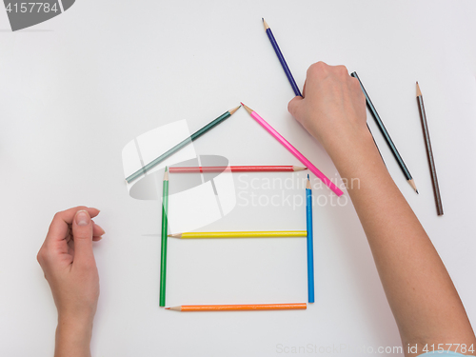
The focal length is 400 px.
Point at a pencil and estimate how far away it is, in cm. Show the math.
Location: (164, 239)
Opposite edges: (162, 306), (166, 167)
Apparent size = √((166 - 162)² + (306 - 167)²) = 139 px
Real size ≈ 17.6 cm
Depth = focal length × real size / apparent size = 400 × 17.6 / 139 = 50.6 cm
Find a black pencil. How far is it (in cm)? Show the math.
Location: (429, 152)
Opposite edges: (417, 82), (440, 215)
Apparent size = √((440 - 417)² + (215 - 82)²) = 135 px
Real size ≈ 17.9 cm
Depth = focal length × real size / apparent size = 400 × 17.9 / 135 = 53.0 cm
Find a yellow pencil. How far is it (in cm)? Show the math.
Location: (240, 234)
Opposite edges: (168, 235), (307, 233)
Apparent size = √((307 - 168)² + (235 - 233)²) = 139 px
Real size ≈ 17.4 cm
Depth = focal length × real size / apparent size = 400 × 17.4 / 139 = 50.1 cm
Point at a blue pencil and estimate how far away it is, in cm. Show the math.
Location: (309, 242)
Opposite edges: (307, 175), (311, 302)
Apparent size = √((311 - 307)² + (302 - 175)²) = 127 px
Real size ≈ 15.7 cm
Depth = focal length × real size / apparent size = 400 × 15.7 / 127 = 49.4 cm
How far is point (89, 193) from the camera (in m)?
0.516
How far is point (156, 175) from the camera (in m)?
0.525
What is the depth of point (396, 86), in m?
0.563
